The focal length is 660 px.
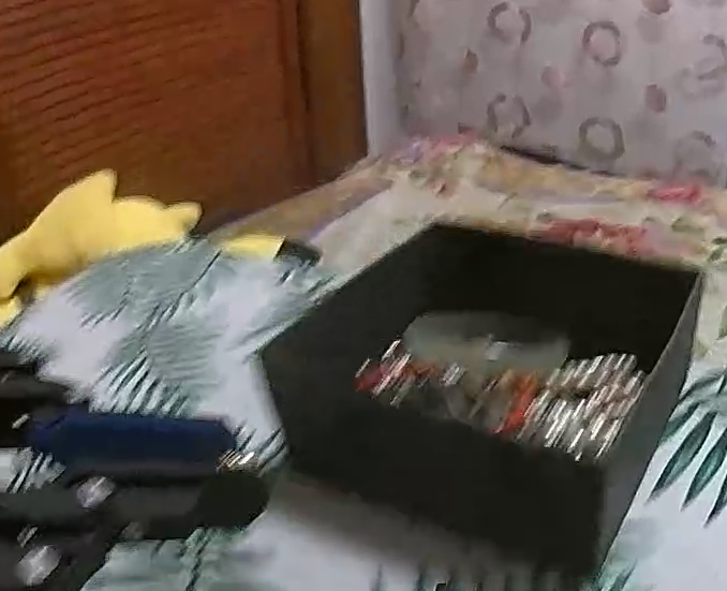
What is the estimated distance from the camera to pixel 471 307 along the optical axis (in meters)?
0.316

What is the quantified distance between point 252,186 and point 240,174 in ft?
0.147

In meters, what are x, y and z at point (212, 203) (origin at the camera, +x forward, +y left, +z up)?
(1.299, 0.303, 0.191)

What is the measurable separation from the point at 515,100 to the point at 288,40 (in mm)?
1034

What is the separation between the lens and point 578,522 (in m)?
0.174

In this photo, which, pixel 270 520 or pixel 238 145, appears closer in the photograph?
pixel 270 520

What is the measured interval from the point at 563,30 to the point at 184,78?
1289 millimetres

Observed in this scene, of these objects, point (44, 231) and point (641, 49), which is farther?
point (641, 49)

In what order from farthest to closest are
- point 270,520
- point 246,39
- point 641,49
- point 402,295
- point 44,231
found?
point 641,49
point 246,39
point 44,231
point 402,295
point 270,520

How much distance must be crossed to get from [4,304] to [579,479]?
2.347 feet

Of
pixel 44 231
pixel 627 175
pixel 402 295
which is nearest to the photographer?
pixel 402 295

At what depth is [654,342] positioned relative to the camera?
0.261 meters

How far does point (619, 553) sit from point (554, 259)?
0.135m

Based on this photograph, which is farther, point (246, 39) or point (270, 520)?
point (246, 39)

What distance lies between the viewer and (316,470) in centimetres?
24.2

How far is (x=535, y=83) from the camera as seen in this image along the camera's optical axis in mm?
2077

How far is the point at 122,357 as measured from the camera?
1.197 feet

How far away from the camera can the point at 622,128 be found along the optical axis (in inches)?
77.26

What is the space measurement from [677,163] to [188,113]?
147.6 centimetres

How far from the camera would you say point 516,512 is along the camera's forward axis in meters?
0.188

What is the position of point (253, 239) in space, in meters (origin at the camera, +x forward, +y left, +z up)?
(0.859, 0.144, 0.076)

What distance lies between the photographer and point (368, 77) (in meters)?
2.422

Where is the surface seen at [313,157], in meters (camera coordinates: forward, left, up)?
(1.515, 0.122, 0.322)
